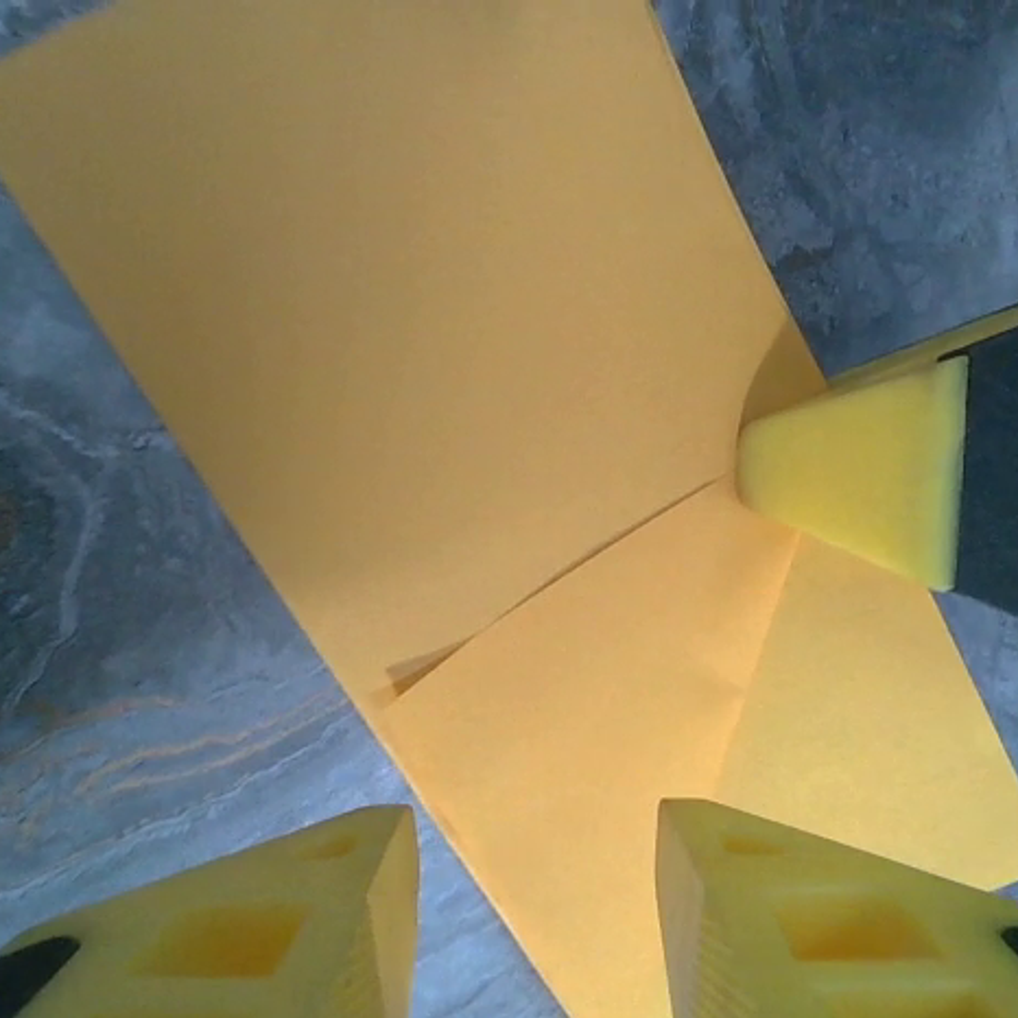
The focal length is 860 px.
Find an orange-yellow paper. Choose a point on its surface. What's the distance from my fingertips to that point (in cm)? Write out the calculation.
Where the fingertips would meet: at (531, 848), depth ≈ 9.3 cm
Orange-yellow paper: at (418, 261), depth ≈ 13.4 cm
Ahead = object depth - fingertip depth = 13.4 - 9.3 = 4.1 cm
Right of the fingertips ≈ -1.7 cm
Down from the fingertips ≈ -7.7 cm
Straight-line distance = sqrt(ahead^2 + right^2 + down^2) = sqrt(4.1^2 + (-1.7)^2 + (-7.7)^2) = 8.9 cm
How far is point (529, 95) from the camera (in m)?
0.137
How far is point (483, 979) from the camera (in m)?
0.156
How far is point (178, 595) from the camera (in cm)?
12.2
